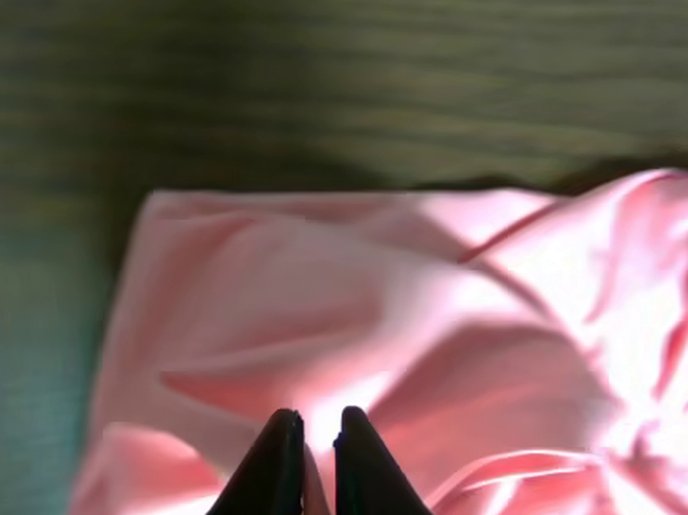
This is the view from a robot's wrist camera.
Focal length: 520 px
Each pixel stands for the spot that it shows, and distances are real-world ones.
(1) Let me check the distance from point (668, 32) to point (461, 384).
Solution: 19.8 centimetres
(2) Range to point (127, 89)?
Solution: 16.3 centimetres
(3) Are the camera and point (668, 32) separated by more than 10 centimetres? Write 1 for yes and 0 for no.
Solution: 1
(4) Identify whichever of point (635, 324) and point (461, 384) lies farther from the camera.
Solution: point (635, 324)
